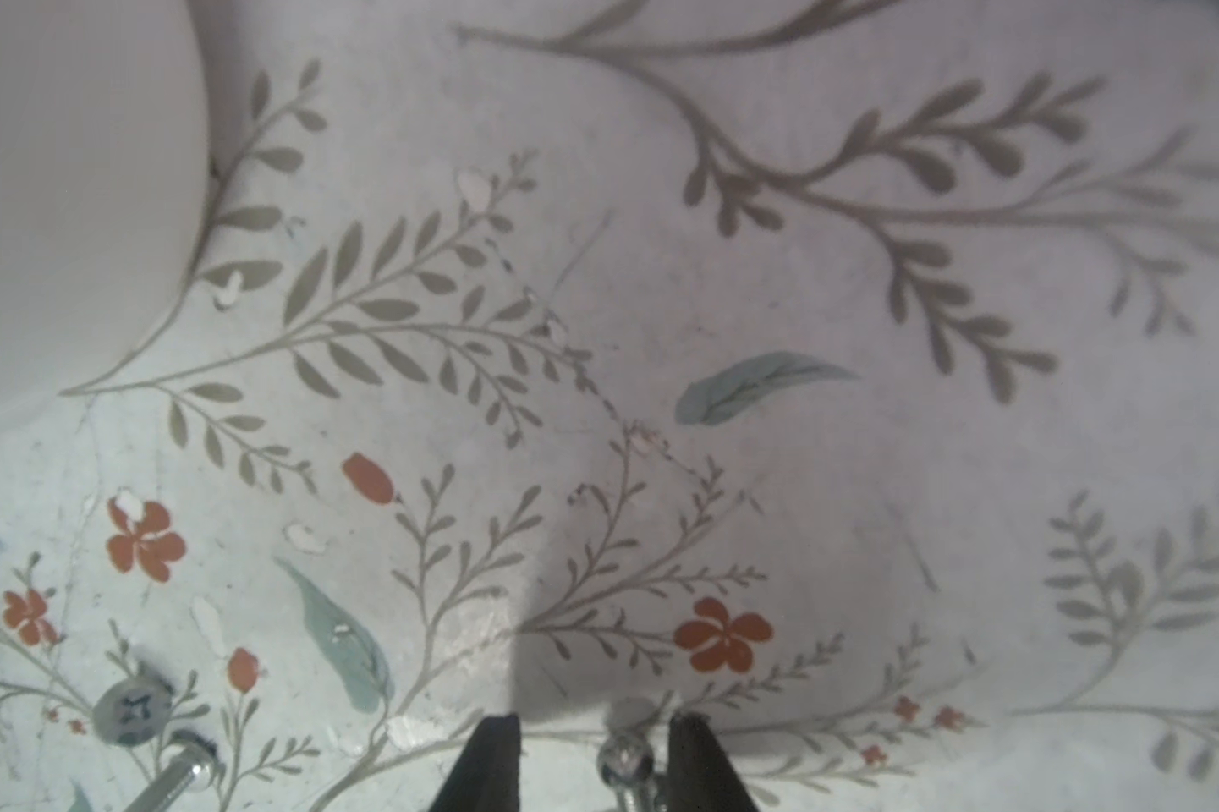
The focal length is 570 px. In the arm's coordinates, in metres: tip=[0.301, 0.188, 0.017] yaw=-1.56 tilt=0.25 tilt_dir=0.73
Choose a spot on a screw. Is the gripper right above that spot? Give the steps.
Screw: at (628, 754)
Spot straight below the gripper: (599, 721)
Error right in the image ≈ 0.006 m
Error up in the image ≈ -0.006 m
Image right, in the arm's axes = (cos(yaw), sin(yaw)) = (cos(-1.56), sin(-1.56)) = (0.011, -1.000)
Image up, in the arm's axes = (-sin(yaw), cos(yaw)) = (1.000, 0.011)
Move = error right × image right + error up × image up = 0.006 × (0.011, -1.000) + (-0.006) × (1.000, 0.011) = (-0.006, -0.006) m
Goal = tip + move = (0.301, 0.188) + (-0.006, -0.006) = (0.295, 0.182) m
Distance to move = √((-0.006)² + (-0.006)²) = 0.008 m
Lined up (within 0.02 m)? 0.008 < 0.02, so yes
